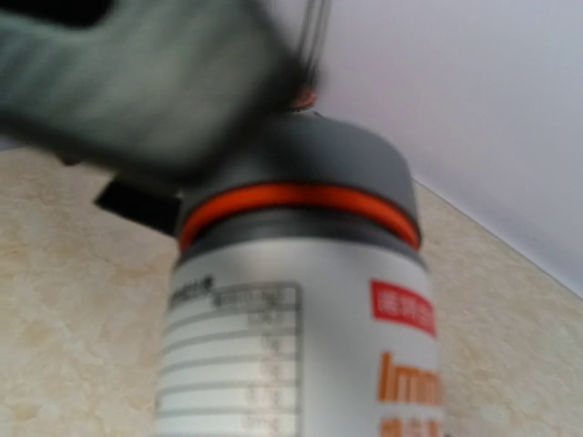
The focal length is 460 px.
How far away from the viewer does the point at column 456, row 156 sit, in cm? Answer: 64.9 centimetres.
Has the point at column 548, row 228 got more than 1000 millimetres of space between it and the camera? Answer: No.
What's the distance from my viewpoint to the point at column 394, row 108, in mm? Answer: 720 millimetres.
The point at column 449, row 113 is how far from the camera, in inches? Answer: 25.3 inches.
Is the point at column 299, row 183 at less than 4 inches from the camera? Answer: Yes.
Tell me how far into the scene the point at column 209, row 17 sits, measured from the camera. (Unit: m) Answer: 0.034 metres.
